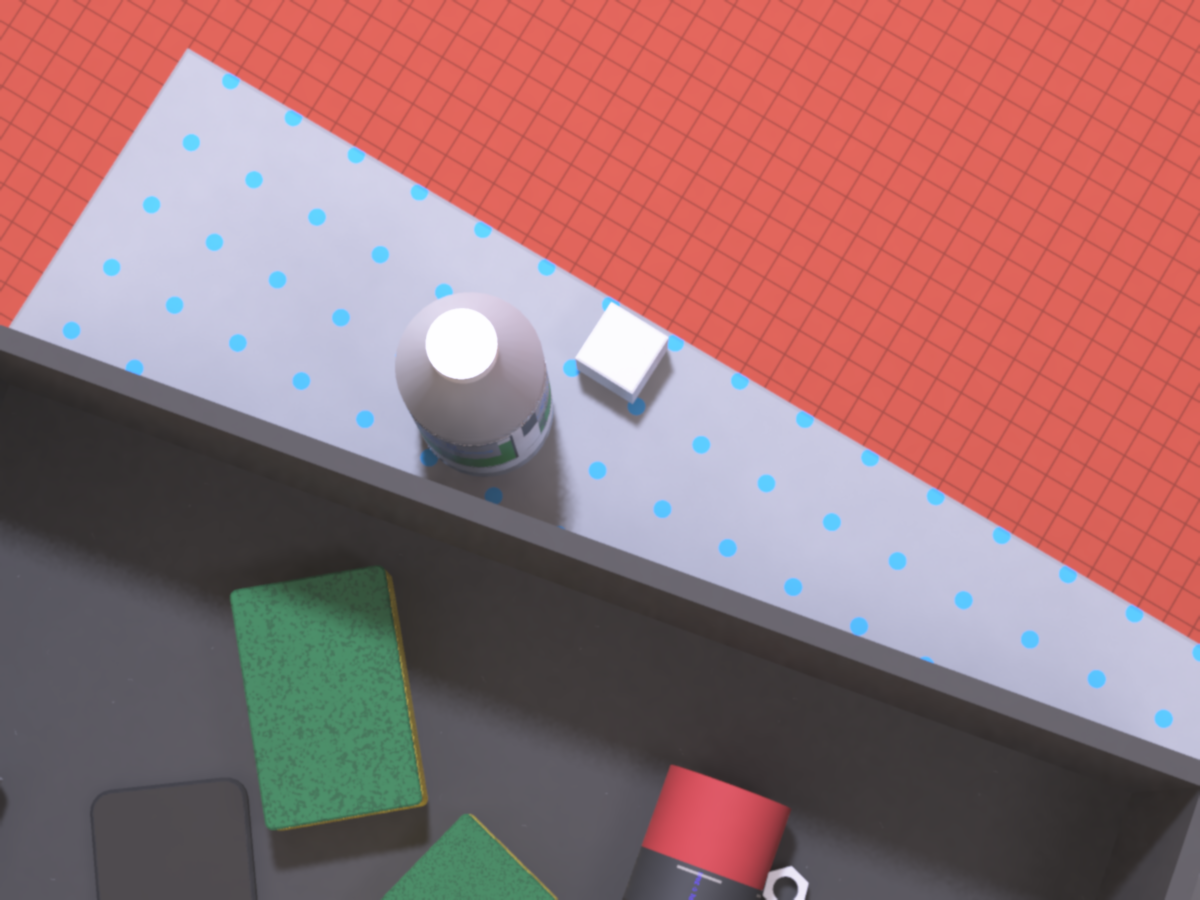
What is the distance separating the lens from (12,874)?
130.8cm

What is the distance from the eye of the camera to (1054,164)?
7.546 feet

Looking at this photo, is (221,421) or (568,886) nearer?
(221,421)

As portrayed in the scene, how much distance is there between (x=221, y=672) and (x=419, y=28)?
1108 mm

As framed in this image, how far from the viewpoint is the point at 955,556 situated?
4.349 ft

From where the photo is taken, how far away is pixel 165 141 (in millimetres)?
1361

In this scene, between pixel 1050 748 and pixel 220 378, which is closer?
pixel 1050 748

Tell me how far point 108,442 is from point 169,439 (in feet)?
0.125

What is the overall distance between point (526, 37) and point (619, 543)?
1072mm

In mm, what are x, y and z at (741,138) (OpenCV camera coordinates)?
(120, -263, 2307)

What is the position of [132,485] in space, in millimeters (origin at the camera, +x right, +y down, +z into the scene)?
(-228, 17, 1334)

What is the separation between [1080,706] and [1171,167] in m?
1.077

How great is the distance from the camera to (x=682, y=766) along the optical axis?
1310 millimetres

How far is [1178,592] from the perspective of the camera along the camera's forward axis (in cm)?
224.8

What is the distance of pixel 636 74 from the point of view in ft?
7.600

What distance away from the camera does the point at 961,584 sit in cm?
132.4

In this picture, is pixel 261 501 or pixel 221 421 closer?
pixel 221 421
